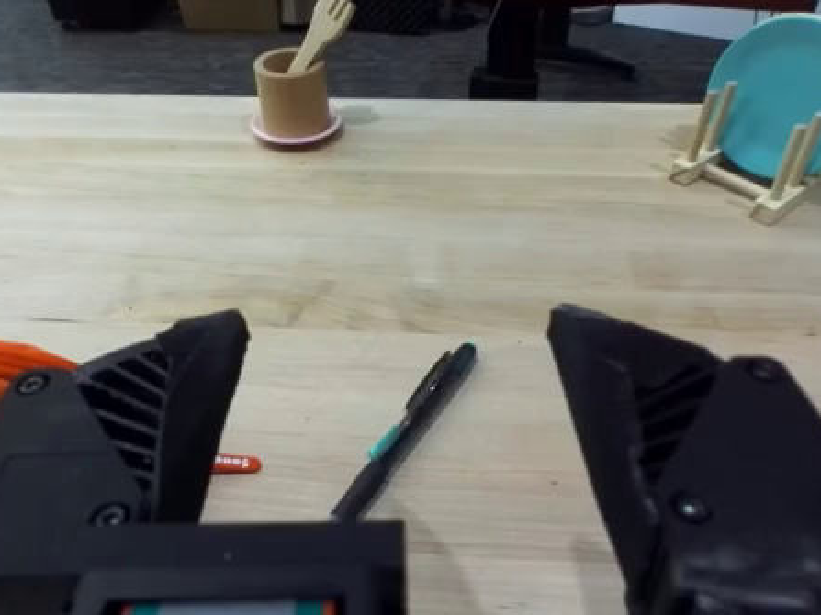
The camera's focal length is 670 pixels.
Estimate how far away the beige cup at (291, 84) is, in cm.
58.6
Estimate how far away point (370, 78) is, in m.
2.73
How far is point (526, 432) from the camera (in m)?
0.34
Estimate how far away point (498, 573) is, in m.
0.29
